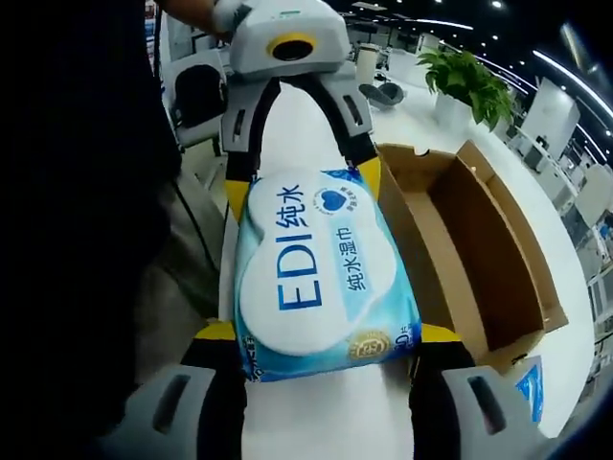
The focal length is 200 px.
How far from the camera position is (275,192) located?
11.6 centimetres

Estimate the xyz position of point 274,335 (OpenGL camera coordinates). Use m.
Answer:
(-0.019, -0.039, -0.070)

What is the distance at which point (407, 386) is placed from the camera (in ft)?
0.510

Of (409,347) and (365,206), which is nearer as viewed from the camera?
(409,347)

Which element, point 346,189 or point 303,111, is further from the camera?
point 303,111

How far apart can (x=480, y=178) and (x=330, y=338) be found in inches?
16.33

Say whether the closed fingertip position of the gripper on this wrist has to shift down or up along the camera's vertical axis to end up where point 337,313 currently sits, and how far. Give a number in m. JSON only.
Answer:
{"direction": "up", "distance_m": 0.024}

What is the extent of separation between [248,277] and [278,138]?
1.244ft

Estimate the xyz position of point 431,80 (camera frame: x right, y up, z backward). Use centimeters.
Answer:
(38.7, 54.6, -47.9)

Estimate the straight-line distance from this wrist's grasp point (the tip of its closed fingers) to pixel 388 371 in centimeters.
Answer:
11.2

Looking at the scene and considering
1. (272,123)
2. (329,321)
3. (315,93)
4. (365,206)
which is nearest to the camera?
(329,321)

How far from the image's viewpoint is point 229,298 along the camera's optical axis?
0.201m

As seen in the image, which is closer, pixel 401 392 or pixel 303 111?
pixel 401 392

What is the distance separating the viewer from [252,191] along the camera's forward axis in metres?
0.118

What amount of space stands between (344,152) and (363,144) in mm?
17

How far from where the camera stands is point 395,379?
161 mm

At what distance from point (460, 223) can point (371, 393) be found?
0.264 meters

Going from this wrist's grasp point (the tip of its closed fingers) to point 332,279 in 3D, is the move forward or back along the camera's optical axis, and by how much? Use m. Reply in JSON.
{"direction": "back", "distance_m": 0.044}

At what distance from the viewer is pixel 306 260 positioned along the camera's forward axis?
89mm

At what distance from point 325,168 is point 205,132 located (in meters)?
0.979

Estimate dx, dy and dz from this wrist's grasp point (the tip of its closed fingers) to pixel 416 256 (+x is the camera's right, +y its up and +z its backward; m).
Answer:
(0.072, 0.036, -0.037)

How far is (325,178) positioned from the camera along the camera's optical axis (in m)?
0.123

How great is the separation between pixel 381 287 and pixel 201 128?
1.280 meters

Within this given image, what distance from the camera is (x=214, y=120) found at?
0.961 meters

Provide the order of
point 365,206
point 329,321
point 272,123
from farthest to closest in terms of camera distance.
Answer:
point 272,123
point 365,206
point 329,321

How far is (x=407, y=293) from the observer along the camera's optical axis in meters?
0.085

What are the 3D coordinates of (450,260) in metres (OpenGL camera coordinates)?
(0.183, -0.037, -0.245)
